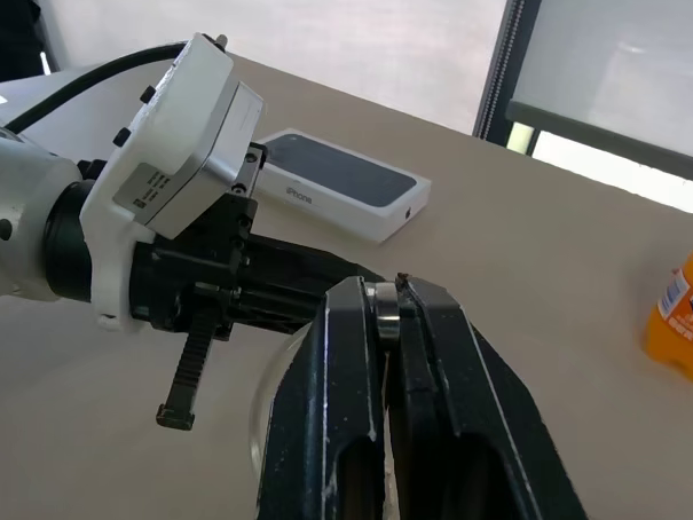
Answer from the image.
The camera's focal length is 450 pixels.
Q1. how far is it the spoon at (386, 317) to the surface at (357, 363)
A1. around 1.3 centimeters

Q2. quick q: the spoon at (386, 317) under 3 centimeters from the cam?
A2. no

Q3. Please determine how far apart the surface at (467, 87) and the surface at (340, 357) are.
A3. around 80.0 centimeters

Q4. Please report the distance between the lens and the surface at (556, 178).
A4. around 51.6 centimeters

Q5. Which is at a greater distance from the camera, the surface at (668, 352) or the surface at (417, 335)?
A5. the surface at (668, 352)

